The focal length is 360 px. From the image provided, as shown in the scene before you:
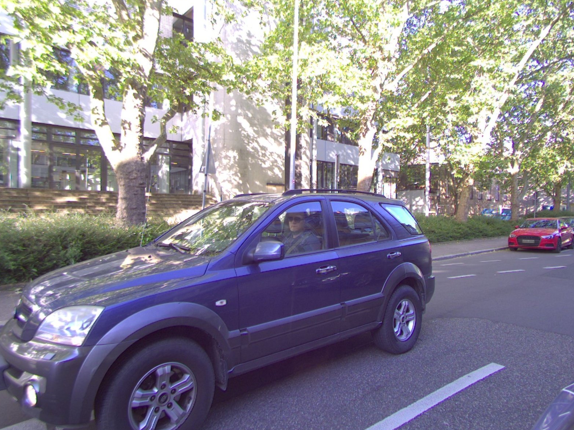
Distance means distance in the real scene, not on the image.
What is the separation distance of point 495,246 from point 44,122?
2161cm

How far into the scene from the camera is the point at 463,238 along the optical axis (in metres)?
18.3

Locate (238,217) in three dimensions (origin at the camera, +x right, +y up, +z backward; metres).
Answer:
(-0.42, -0.02, -3.06)

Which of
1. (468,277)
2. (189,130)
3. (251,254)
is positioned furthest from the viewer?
(189,130)

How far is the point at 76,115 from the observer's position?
35.1ft

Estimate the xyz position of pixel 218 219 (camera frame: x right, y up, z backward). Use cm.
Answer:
(-63, -4, -329)

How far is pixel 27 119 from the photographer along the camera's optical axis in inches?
670

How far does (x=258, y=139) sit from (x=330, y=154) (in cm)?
1197

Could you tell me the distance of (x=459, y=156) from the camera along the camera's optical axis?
57.8 ft

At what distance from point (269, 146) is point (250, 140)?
1.32 metres

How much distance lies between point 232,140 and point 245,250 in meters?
15.2

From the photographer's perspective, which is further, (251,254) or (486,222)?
(486,222)

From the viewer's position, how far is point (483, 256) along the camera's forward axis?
13.0 metres

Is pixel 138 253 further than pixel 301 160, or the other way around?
pixel 301 160

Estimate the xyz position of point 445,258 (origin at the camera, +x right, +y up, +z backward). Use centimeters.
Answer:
(548, -146, -1266)

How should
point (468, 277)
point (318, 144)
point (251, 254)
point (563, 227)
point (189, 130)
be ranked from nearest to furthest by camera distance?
point (251, 254) → point (468, 277) → point (563, 227) → point (189, 130) → point (318, 144)

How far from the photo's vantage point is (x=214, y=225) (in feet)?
10.5

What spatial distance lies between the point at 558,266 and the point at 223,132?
49.4ft

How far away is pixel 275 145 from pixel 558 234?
1373cm

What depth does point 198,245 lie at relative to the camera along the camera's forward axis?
295cm

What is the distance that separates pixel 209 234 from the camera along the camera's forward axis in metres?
3.20

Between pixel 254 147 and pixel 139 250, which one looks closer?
pixel 139 250

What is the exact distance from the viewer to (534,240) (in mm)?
14859
